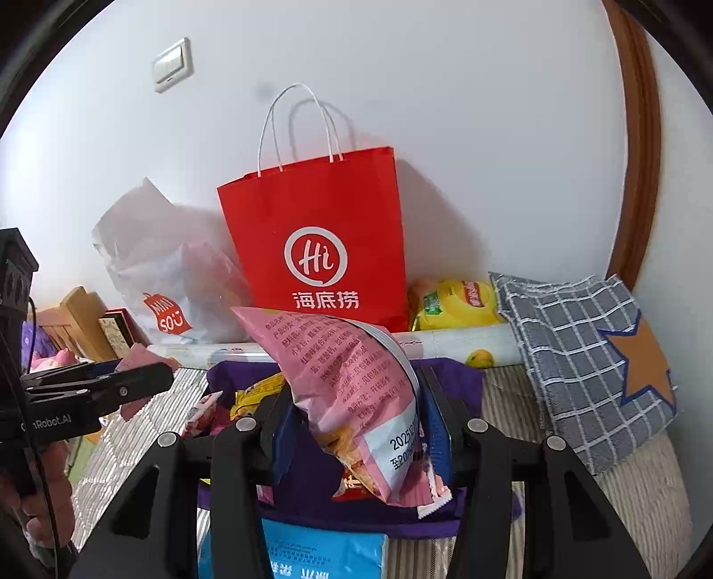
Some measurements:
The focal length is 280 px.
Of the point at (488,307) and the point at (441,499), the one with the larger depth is the point at (488,307).
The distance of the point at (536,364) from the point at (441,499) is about 0.18 m.
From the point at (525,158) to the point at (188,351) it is 0.62 m.
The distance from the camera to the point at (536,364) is 0.26 m.
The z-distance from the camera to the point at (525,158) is 0.32 m.
